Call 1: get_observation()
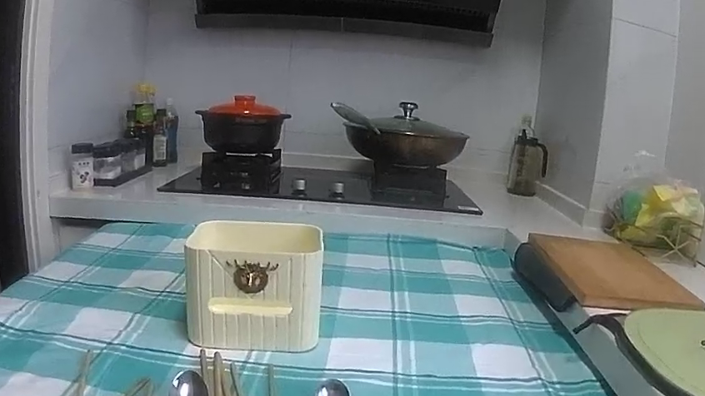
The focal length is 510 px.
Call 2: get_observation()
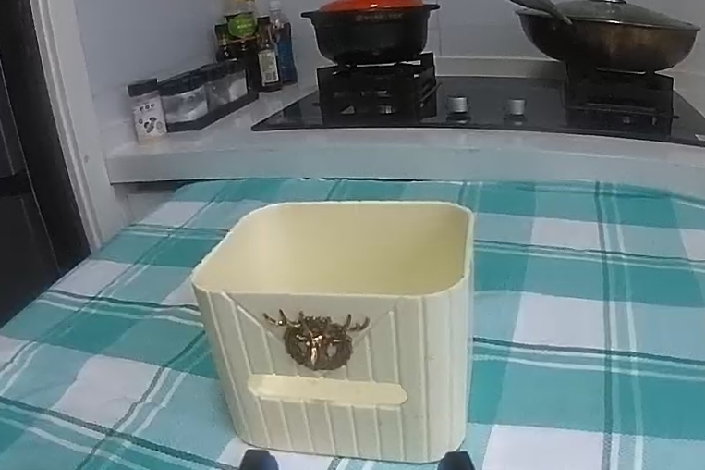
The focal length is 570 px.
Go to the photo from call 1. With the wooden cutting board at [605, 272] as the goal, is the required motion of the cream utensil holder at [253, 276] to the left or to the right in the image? right
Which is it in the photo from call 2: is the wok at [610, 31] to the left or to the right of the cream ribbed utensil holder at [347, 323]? right
